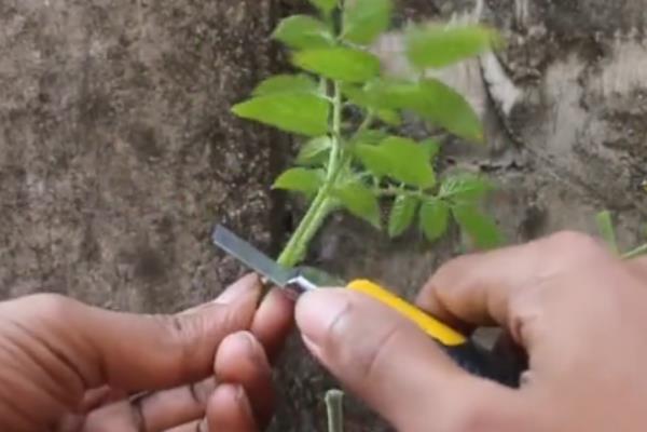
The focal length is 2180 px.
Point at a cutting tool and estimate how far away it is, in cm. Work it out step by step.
Position in the image: (385, 296)
Opposite edges: (212, 235), (521, 372)
Apparent size = sqrt((521 - 212)^2 + (372 - 235)^2) = 338 px
Real size: about 10.3 cm
Depth = focal length * real size / apparent size = 2180 * 10.3 / 338 = 66.4 cm
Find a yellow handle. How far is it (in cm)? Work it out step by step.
Position in the image: (410, 312)
Opposite edges: (353, 281), (464, 342)
Apparent size = sqrt((464 - 353)^2 + (342 - 281)^2) = 127 px
Real size: about 3.9 cm
Depth = focal length * real size / apparent size = 2180 * 3.9 / 127 = 66.9 cm
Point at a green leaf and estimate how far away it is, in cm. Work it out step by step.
Position in the image: (288, 112)
Opposite edges: (234, 106), (327, 117)
Apparent size = sqrt((327 - 234)^2 + (117 - 106)^2) = 94 px
Real size: about 3.0 cm
Depth = focal length * real size / apparent size = 2180 * 3.0 / 94 = 69.6 cm
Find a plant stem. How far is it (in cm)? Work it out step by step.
Position in the image: (320, 197)
Opposite edges: (292, 266), (338, 82)
Apparent size = sqrt((338 - 292)^2 + (266 - 82)^2) = 190 px
Real size: about 6.4 cm
Depth = focal length * real size / apparent size = 2180 * 6.4 / 190 = 73.4 cm
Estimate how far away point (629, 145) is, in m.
0.812
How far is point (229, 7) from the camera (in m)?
0.807
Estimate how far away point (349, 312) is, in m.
0.635
